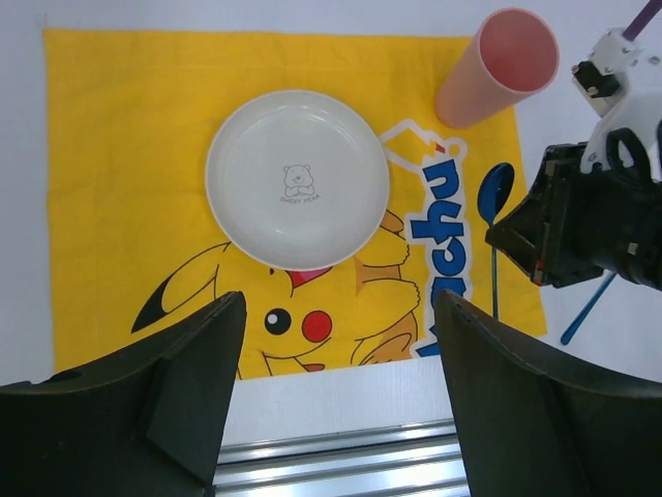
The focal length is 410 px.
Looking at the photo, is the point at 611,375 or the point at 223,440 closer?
the point at 611,375

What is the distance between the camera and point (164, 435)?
0.083m

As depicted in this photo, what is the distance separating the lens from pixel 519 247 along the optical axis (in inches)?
13.18

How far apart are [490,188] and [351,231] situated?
0.155 meters

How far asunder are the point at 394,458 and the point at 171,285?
31.3cm

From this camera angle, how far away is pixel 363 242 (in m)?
0.442

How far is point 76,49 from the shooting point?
16.80 inches

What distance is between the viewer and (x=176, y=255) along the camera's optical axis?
427mm

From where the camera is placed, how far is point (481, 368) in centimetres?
10.0

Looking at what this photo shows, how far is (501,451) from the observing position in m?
0.088

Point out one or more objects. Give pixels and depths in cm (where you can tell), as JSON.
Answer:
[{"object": "spoon", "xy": [494, 197], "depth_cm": 37.3}, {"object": "pink cup", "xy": [497, 67]}, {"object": "plate", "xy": [298, 178], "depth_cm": 45.7}]

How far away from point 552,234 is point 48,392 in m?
0.293

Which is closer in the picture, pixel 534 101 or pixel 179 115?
pixel 179 115

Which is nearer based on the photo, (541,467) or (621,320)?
(541,467)

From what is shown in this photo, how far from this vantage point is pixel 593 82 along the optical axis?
0.248m

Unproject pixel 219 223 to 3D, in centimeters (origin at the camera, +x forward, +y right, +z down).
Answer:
(41.4, -12.0, -2.7)

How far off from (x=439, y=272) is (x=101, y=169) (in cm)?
39.0

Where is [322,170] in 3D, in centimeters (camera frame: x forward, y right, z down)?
(46.2, -1.6, -9.0)
